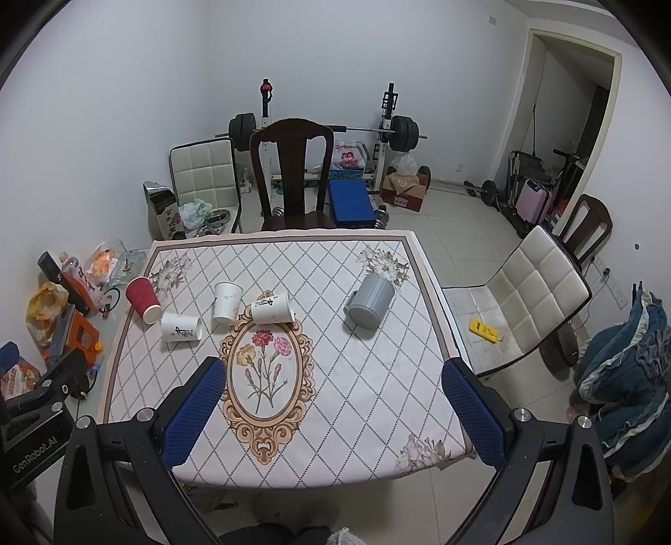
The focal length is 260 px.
From the lens, the spot at (252, 238) is about 78 centimetres away.
Seen from the camera, the spot at (461, 151) lies at a depth of 228 centimetres.
The spot at (241, 164) lies at roughly 209 centimetres from the camera.
